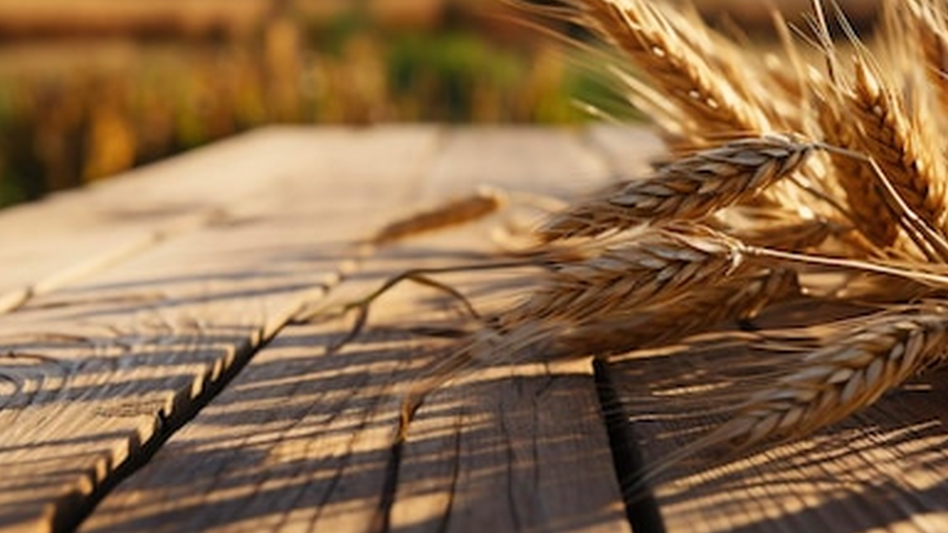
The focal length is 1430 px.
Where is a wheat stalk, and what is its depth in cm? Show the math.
Location: (687, 188)
Edge pixels: (539, 235), (815, 146)
Span in pixels = √((815 − 539)² + (235 − 146)²) = 290 px
Physical span ≈ 8.1 cm
Depth = focal length × physical span / span in pixels = 1430 × 8.1 / 290 = 39.9 cm
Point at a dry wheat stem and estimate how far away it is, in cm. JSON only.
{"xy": [833, 378], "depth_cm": 36.4}
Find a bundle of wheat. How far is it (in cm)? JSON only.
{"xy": [904, 206], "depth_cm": 42.6}
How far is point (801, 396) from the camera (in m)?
0.362
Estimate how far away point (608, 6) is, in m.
0.477
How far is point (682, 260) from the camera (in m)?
0.397
